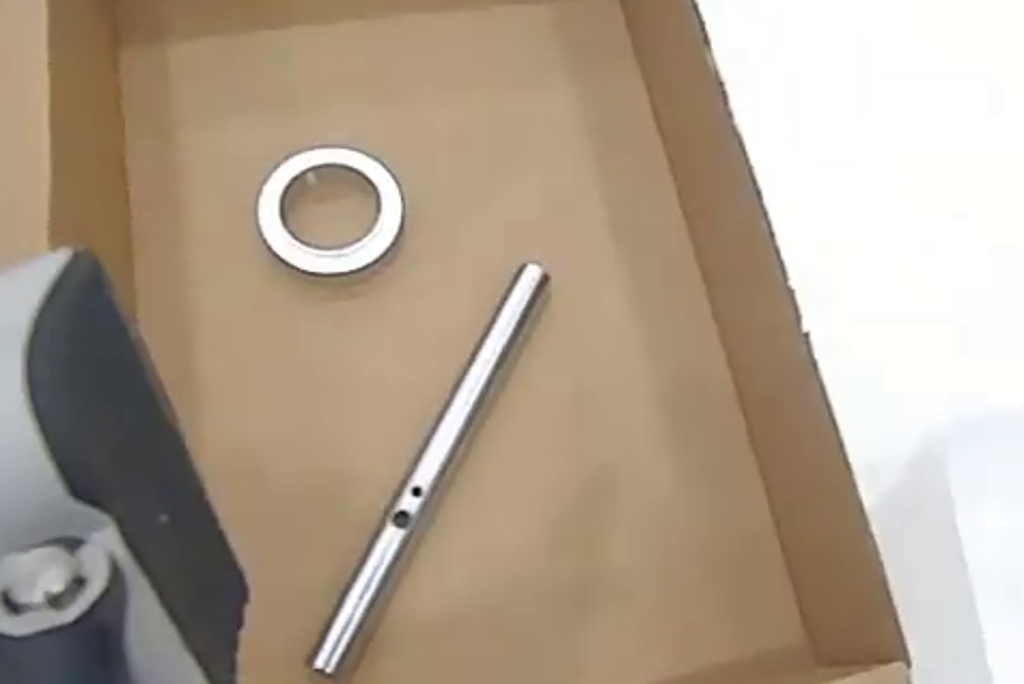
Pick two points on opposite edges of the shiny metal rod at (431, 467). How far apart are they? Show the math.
True size: about 15.9 cm
Endpoints: (321, 674), (539, 265)
Apparent size = sqrt((539 - 321)^2 + (674 - 265)^2) = 463 px
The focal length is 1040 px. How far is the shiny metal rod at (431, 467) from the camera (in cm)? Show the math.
Distance from the camera = focal length * true size / apparent size = 1040 * 15.9 / 463 = 35.7 cm
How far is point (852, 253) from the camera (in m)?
0.416
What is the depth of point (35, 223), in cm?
31.4
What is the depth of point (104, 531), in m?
0.091
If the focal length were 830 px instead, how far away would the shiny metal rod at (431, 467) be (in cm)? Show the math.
Distance from the camera = focal length * true size / apparent size = 830 * 15.9 / 463 = 28.5 cm
